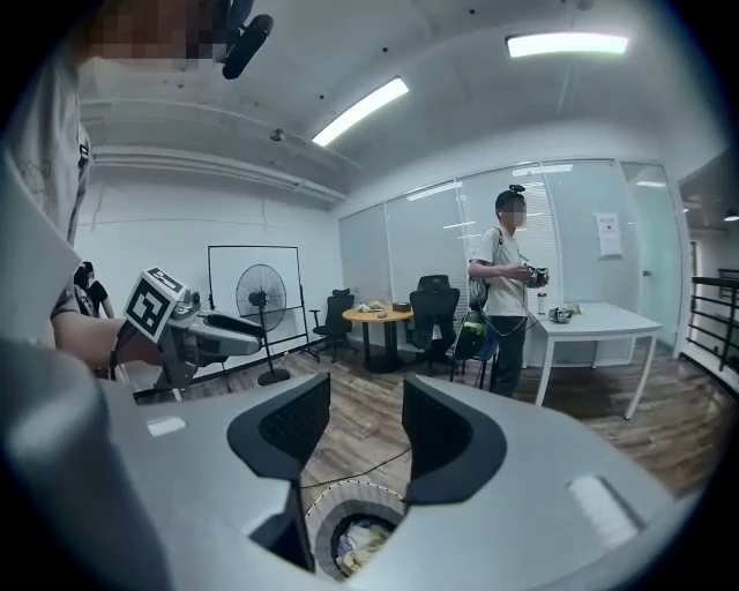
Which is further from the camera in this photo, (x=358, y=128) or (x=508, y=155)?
(x=358, y=128)

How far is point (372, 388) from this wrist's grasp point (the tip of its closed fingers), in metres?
1.86

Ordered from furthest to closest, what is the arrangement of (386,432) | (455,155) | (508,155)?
(455,155)
(508,155)
(386,432)

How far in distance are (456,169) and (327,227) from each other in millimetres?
2380

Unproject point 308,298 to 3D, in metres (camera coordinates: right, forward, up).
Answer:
(-1.006, 2.920, -0.135)

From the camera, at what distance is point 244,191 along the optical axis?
210.7cm

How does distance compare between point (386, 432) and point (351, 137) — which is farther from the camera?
point (351, 137)

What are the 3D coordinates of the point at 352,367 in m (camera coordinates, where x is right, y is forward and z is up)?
(-0.191, 2.175, -1.012)

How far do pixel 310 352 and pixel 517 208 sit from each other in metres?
2.99

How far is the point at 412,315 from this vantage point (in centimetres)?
181.8

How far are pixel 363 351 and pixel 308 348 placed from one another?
0.91 meters

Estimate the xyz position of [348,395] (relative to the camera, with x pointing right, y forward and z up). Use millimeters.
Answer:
(-192, 1592, -1051)

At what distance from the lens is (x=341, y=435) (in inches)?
42.62

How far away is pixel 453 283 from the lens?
80.90 inches

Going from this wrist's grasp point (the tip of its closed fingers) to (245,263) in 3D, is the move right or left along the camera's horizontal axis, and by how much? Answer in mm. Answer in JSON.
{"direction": "left", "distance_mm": 1545}

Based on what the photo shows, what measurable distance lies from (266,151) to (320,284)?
2384mm

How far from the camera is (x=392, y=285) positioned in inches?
103.30

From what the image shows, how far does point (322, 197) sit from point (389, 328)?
244.9 centimetres

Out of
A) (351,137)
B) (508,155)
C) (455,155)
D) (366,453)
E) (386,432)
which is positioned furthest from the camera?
(351,137)

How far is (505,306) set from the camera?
0.89 metres

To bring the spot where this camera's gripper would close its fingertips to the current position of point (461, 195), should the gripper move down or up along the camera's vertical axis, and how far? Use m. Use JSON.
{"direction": "up", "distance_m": 1.221}

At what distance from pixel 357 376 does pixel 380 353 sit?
69.1 centimetres

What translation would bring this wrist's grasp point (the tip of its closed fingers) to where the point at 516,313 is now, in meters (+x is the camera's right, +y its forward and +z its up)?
(0.903, 0.751, -0.085)

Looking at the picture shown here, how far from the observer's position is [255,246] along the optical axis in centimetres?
201.8

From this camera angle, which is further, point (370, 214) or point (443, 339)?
point (370, 214)

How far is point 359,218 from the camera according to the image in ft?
9.47

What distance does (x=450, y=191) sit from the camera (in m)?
1.92
